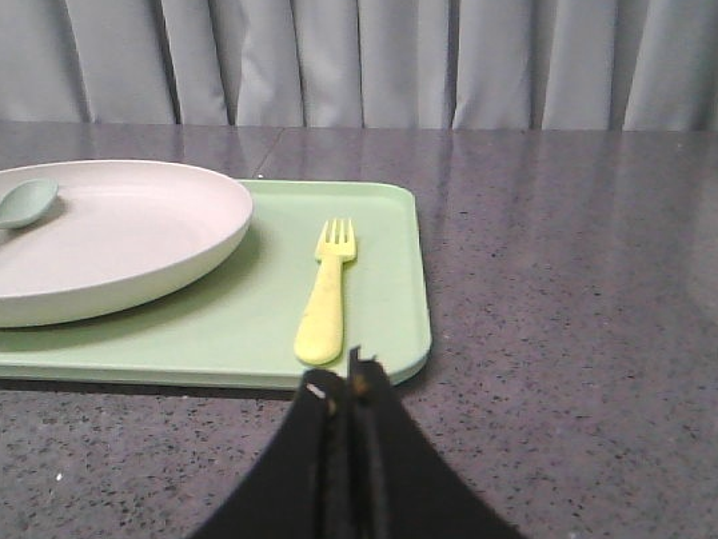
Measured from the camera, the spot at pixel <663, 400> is 28.8 cm away.
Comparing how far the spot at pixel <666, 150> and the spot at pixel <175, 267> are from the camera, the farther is the spot at pixel <666, 150>.
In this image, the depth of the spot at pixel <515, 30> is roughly 69.9 cm.
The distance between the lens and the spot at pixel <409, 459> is 8.3 cm.
